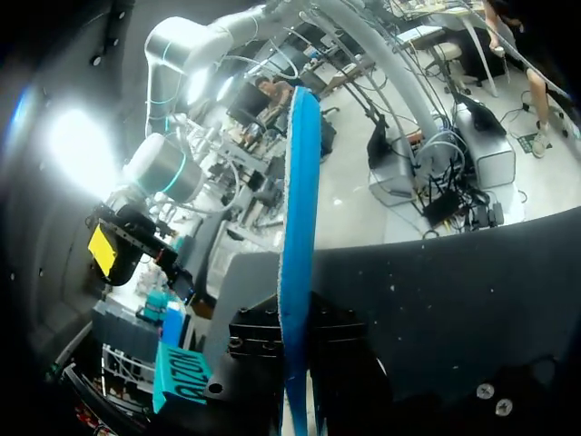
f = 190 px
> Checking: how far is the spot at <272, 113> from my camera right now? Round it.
1.9 metres
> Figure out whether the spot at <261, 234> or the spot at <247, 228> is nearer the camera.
the spot at <261, 234>
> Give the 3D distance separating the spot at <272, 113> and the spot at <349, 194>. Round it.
1.3 metres
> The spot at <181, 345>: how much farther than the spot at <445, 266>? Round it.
0.8 metres
